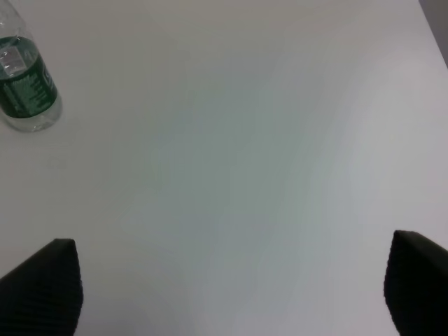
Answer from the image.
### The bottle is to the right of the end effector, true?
no

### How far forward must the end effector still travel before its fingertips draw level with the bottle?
24.9 cm

